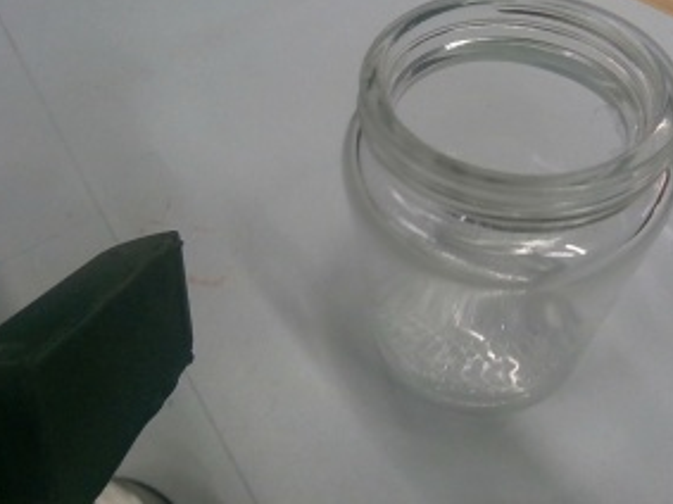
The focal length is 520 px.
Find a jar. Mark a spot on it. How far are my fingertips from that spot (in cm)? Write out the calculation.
Where the fingertips would meet: at (437, 248), depth ≈ 11.2 cm
Jar: at (514, 139), depth ≈ 23.5 cm
Ahead = object depth - fingertip depth = 23.5 - 11.2 = 12.3 cm
Right of the fingertips ≈ 4.5 cm
Down from the fingertips ≈ -4.3 cm
Distance = √(ahead² + right² + down²) = √(12.3² + 4.5² + (-4.3)²) = 13.8 cm
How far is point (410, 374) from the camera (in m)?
0.17
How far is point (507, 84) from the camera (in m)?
0.26
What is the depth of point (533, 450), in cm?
15.5
